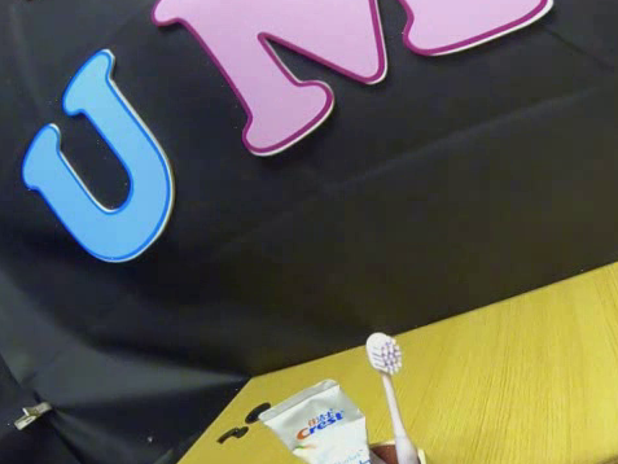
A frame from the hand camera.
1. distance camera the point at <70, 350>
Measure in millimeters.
About 805 mm from the camera.
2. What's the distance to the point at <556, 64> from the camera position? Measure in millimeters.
Its depth is about 327 mm.
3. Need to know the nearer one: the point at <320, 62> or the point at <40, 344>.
The point at <320, 62>.
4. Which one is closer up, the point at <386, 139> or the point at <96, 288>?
Pretty sure it's the point at <386, 139>.
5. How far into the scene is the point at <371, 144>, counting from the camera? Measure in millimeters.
About 436 mm.
